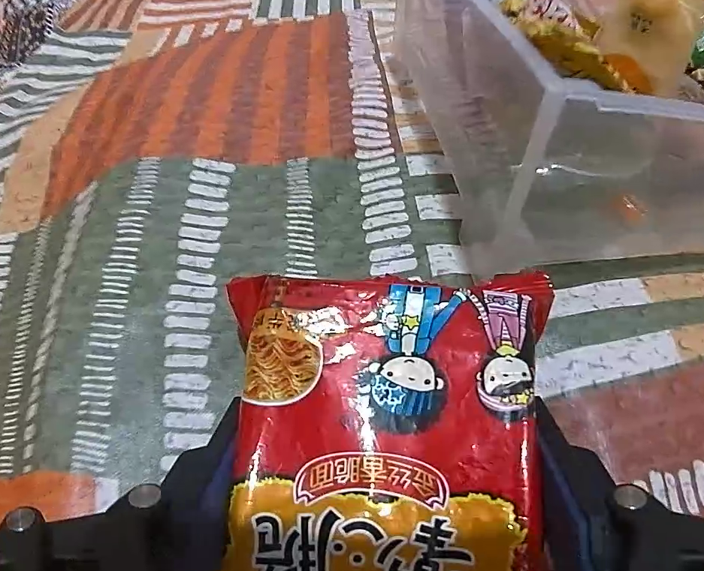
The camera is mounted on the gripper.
- The spot at pixel (472, 115): more than 20 cm from the lens or not? Return a boolean.
= False
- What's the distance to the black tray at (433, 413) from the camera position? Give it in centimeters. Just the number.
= No black tray in view.
